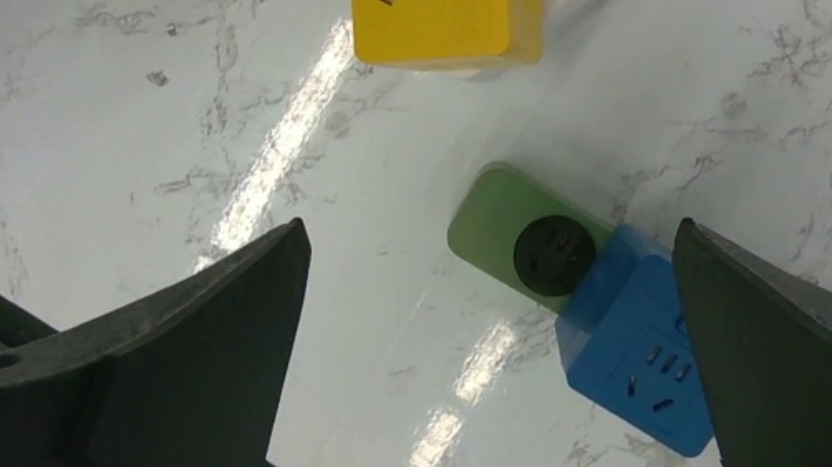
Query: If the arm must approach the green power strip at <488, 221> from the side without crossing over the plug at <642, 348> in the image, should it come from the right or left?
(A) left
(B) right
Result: A
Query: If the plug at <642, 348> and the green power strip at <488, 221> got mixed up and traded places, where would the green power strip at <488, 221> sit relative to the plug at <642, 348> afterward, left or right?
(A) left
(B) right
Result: B
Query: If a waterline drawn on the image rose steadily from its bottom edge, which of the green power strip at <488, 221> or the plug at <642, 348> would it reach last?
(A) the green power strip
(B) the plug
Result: A
